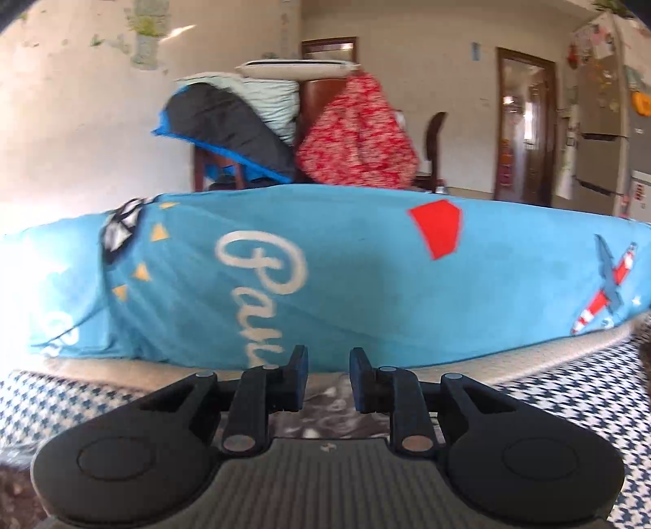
(1) Depth of the wooden chair near column 433, row 138 minus depth of the surface at column 225, row 86? Answer in a sentence.
Solution: My estimate is 59.7 centimeters.
(2) Measure how far the blue blanket near column 326, row 265 and the surface at column 547, row 102 are from each other. Answer in a sentence.
Solution: The distance is about 414.3 centimeters.
(3) What distance is the blue blanket near column 326, row 265 from the camera at? Tell me briefly.
Solution: Approximately 27.3 centimeters.
(4) Order the surface at column 77, row 278 and the surface at column 327, row 165 by distance to the camera: which is closest? Answer in a sentence.
Solution: I'd say the surface at column 77, row 278.
